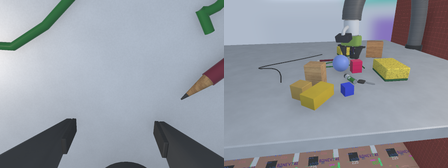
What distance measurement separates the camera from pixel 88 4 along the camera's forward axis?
79 mm

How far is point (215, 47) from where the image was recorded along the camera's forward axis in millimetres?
82

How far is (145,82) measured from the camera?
0.292 ft

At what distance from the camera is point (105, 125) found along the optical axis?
98mm

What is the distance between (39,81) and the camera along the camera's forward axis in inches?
3.62

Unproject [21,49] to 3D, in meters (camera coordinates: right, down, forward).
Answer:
(-0.050, -0.019, 0.087)

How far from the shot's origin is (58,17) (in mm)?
79

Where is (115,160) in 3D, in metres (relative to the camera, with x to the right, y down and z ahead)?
(0.002, 0.051, 0.105)

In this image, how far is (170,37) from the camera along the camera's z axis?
82 mm

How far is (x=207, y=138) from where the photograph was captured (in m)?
0.097

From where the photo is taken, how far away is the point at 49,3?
80 mm

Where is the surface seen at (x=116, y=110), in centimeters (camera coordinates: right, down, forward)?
(0.3, 1.6, 9.5)
